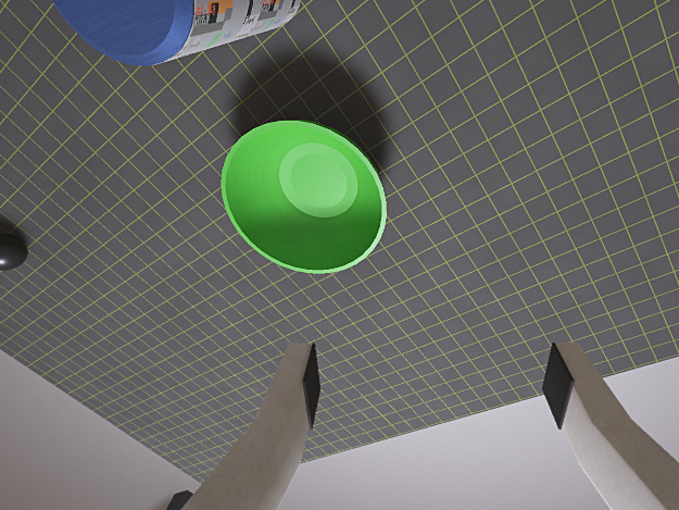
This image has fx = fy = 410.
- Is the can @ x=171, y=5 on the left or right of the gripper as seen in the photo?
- Left
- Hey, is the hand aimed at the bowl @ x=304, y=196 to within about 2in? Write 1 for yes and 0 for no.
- 0
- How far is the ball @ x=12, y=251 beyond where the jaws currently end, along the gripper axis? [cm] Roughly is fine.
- 23cm
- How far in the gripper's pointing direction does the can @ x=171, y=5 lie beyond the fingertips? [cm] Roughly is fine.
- 7cm
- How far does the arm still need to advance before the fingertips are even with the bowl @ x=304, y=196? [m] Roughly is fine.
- 0.21m
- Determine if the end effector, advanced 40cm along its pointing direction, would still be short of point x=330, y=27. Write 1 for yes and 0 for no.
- 0
